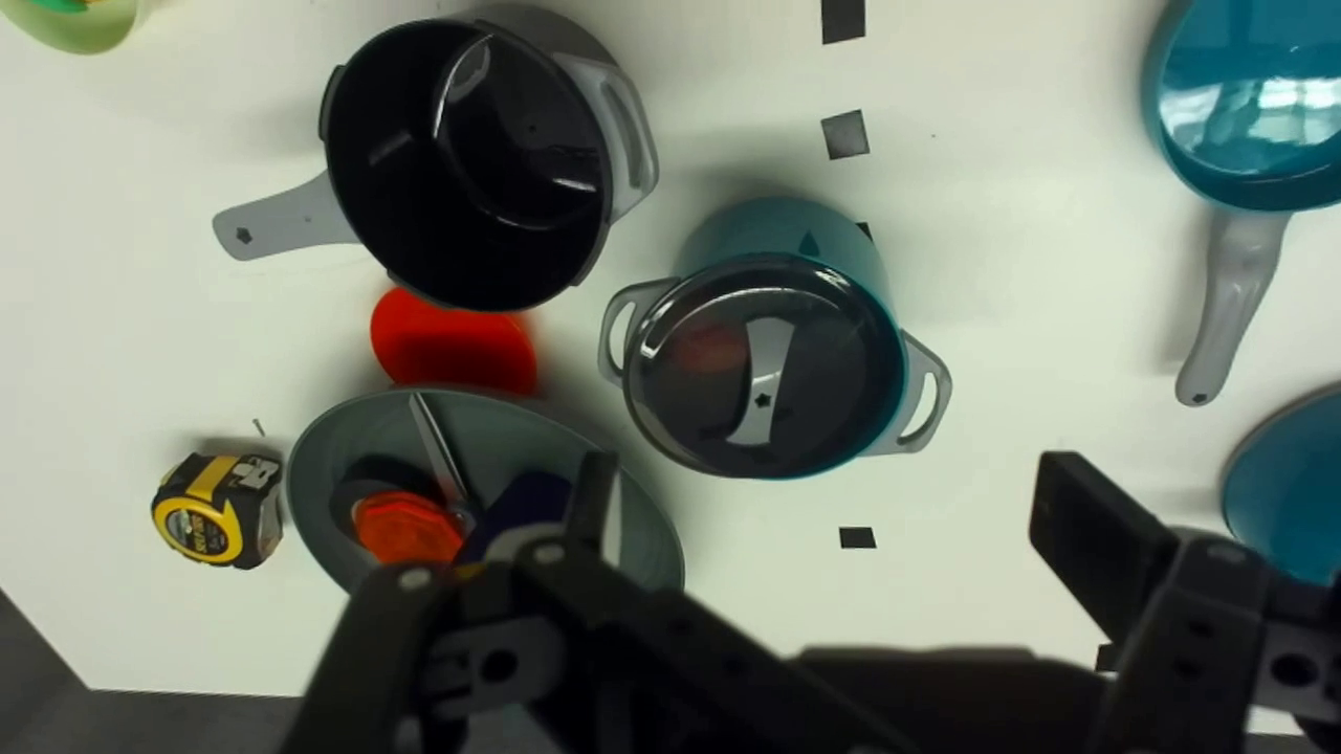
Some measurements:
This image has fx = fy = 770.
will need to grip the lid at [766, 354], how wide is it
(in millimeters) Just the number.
114
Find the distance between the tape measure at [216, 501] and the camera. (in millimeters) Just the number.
473
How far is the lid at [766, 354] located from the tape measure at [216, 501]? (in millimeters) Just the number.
369
